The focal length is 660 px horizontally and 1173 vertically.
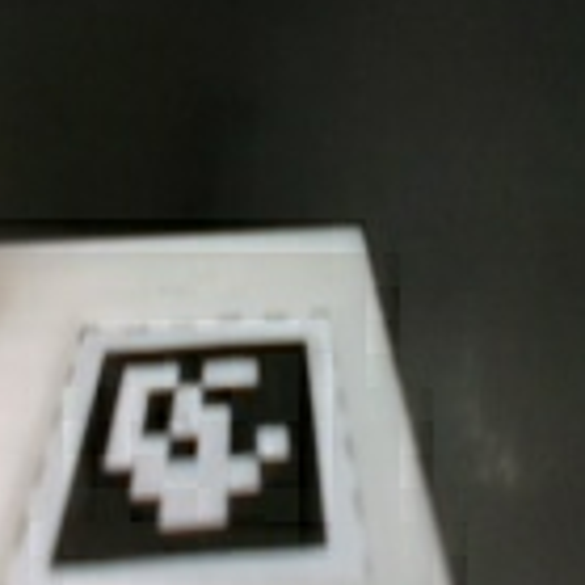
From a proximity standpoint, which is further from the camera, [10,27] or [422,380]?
[422,380]

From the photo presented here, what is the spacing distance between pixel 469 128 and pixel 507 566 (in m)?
0.061

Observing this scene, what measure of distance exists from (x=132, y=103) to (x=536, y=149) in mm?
80

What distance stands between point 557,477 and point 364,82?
0.224 ft

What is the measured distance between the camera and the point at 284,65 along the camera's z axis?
127mm

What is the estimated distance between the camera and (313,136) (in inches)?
5.15

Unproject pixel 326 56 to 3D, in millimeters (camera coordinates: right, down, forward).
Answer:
(6, -25, 127)

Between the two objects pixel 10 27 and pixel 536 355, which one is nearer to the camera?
pixel 10 27

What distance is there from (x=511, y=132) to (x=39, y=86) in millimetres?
92

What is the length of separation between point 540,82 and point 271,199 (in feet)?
0.176

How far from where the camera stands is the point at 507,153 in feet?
0.437

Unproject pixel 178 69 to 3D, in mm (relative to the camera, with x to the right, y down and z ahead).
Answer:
(-22, -24, 126)

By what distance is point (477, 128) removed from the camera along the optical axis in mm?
132

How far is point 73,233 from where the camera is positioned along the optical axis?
133 mm

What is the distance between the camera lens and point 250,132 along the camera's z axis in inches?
5.12

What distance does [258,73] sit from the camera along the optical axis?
12.7 centimetres

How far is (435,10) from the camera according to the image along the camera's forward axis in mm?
127

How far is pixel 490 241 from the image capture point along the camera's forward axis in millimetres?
137

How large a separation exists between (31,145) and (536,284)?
10.3 cm

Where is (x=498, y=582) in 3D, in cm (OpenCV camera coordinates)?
(4.8, 3.8, 15.7)
